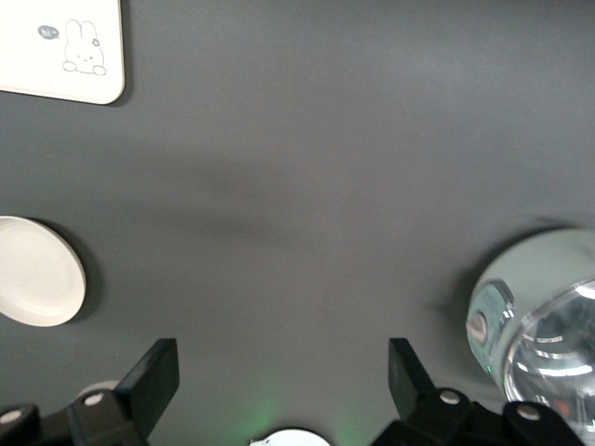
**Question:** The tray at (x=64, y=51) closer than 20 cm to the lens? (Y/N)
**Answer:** N.

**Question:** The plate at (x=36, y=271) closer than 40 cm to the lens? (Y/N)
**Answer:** N.

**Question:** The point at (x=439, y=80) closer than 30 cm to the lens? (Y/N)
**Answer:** N.

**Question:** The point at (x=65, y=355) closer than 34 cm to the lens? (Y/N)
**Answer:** N.

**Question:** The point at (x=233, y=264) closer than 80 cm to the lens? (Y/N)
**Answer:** Y.

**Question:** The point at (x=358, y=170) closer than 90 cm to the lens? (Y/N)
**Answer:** Y.

